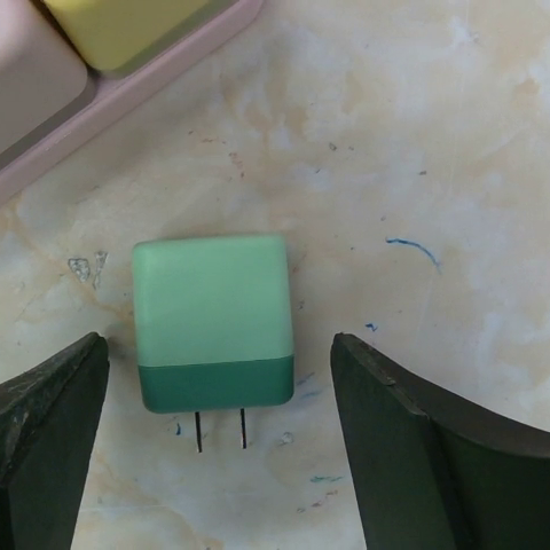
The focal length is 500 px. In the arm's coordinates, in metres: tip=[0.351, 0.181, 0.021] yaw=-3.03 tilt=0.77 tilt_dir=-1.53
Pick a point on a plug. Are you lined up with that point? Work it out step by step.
Plug: at (212, 309)
Going straight down, the gripper lands at: (222, 346)
Gap right in the image ≈ -0.003 m
Gap up in the image ≈ 0.014 m
Image right, in the arm's axes = (cos(yaw), sin(yaw)) = (cos(-3.03), sin(-3.03)) = (-0.994, -0.111)
Image up, in the arm's axes = (-sin(yaw), cos(yaw)) = (0.111, -0.994)
Move = gap right × image right + gap up × image up = -0.003 × (-0.994, -0.111) + 0.014 × (0.111, -0.994) = (0.005, -0.014) m
Goal = tip + move = (0.351, 0.181) + (0.005, -0.014) = (0.356, 0.167) m
Distance to move = √(0.005² + (-0.014)²) = 0.015 m
Lined up (within 0.02 m)? 0.015 < 0.02, so yes
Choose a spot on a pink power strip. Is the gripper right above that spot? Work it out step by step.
Pink power strip: at (122, 94)
Going straight down, the gripper lands at: (222, 346)
Gap right in the image ≈ -0.028 m
Gap up in the image ≈ 0.073 m
Image right, in the arm's axes = (cos(yaw), sin(yaw)) = (cos(-3.03), sin(-3.03)) = (-0.994, -0.111)
Image up, in the arm's axes = (-sin(yaw), cos(yaw)) = (0.111, -0.994)
Move = gap right × image right + gap up × image up = -0.028 × (-0.994, -0.111) + 0.073 × (0.111, -0.994) = (0.036, -0.069) m
Goal = tip + move = (0.351, 0.181) + (0.036, -0.069) = (0.387, 0.112) m
Distance to move = √(0.036² + (-0.069)²) = 0.078 m
Lined up (within 0.02 m)? 0.078 ≥ 0.02, so no
